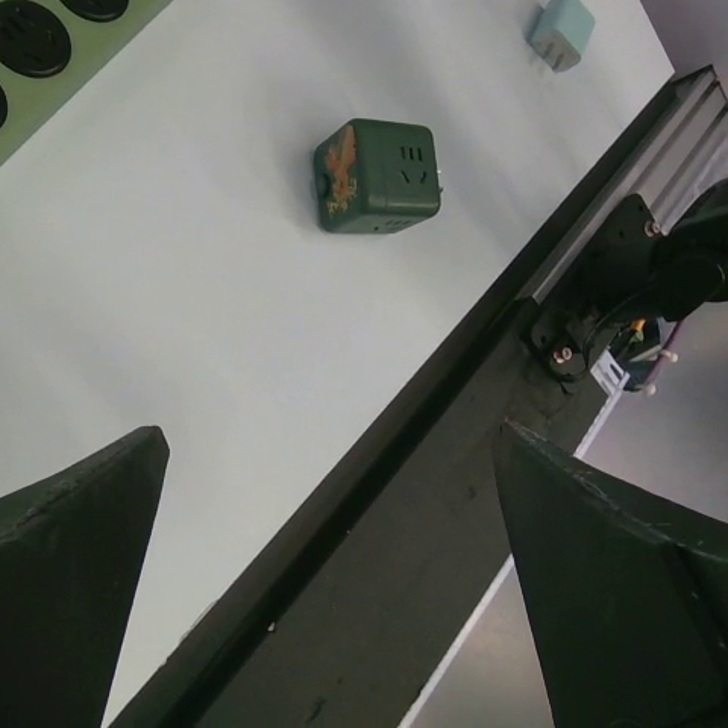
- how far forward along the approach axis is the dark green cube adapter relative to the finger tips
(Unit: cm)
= 22.1
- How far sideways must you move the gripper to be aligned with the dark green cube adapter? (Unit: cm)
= right: 2.8
